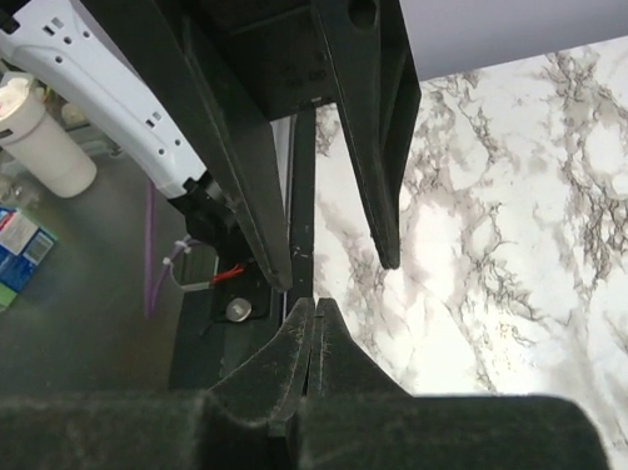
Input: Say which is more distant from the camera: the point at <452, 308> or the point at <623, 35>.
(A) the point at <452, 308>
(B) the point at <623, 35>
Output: B
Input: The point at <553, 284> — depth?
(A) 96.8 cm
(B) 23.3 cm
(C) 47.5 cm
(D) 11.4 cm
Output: C
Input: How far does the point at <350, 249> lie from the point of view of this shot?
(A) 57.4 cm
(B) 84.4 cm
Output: A
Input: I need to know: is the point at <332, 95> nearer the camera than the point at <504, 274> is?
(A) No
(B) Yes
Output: B
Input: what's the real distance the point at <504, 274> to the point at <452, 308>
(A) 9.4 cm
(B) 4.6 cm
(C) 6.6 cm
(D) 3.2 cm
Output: C
